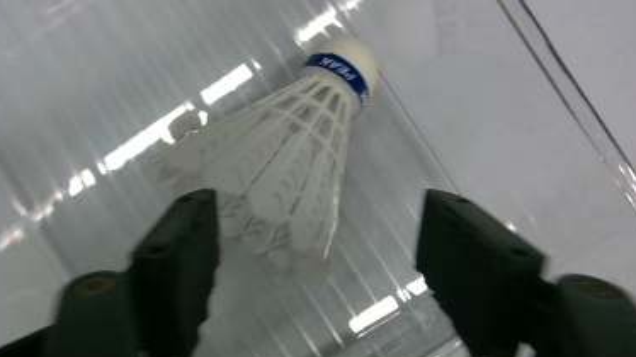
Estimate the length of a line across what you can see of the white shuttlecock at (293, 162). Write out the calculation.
True size ~ 5.8 cm
Opposite edges: (254, 103), (336, 228)
Apparent size = sqrt((336 - 254)**2 + (228 - 103)**2) = 149 px
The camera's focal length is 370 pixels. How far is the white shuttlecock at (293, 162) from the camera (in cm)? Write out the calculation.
Depth = focal length * true size / apparent size = 370 * 5.8 / 149 = 14.4 cm
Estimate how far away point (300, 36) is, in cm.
14.3
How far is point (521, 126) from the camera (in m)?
0.14
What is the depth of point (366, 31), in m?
0.14
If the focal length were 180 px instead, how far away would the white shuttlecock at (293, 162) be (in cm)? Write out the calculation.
Depth = focal length * true size / apparent size = 180 * 5.8 / 149 = 7.0 cm
